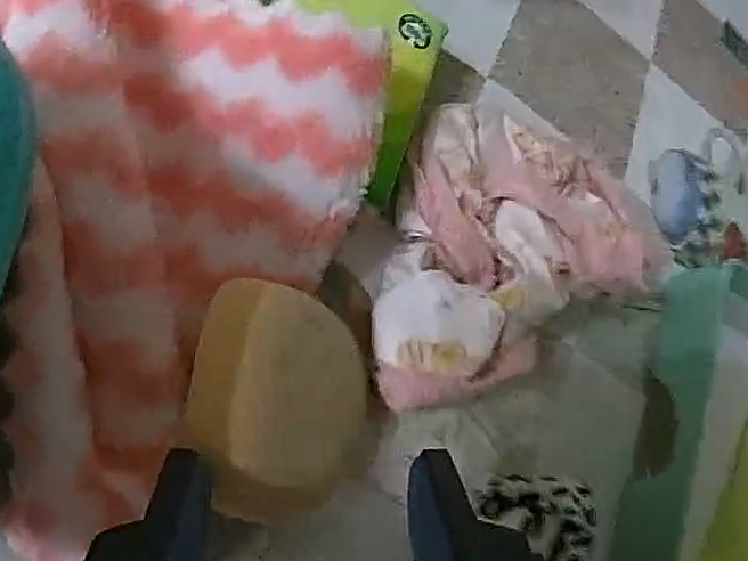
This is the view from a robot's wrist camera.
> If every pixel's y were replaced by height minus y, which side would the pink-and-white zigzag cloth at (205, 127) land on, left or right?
Left
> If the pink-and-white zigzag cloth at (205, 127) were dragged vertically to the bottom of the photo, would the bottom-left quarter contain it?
Yes
